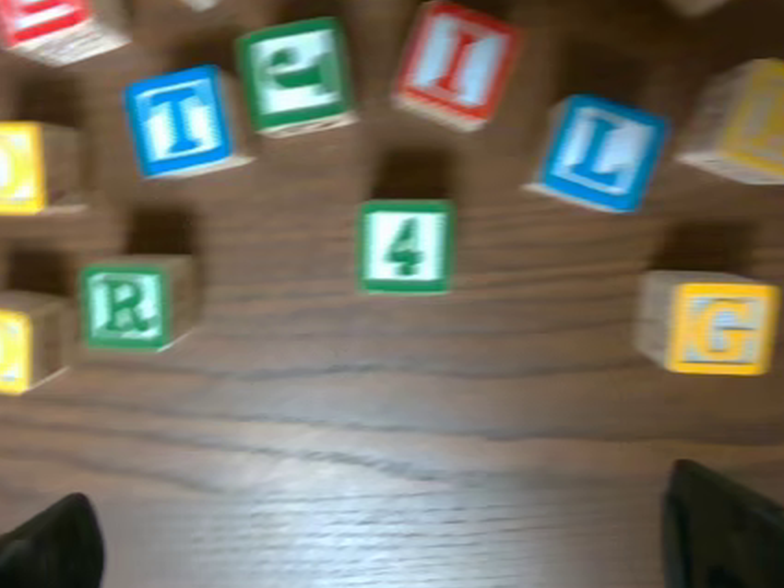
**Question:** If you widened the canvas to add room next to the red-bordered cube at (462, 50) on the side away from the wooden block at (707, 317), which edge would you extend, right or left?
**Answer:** Left.

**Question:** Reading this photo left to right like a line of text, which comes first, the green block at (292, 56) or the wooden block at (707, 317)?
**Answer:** The green block.

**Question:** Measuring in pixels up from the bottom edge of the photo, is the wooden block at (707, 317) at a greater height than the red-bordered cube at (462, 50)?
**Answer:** No.

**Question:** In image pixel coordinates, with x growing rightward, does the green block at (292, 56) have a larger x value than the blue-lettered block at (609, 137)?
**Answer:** No.

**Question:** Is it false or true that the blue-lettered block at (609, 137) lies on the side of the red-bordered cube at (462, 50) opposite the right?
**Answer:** False.

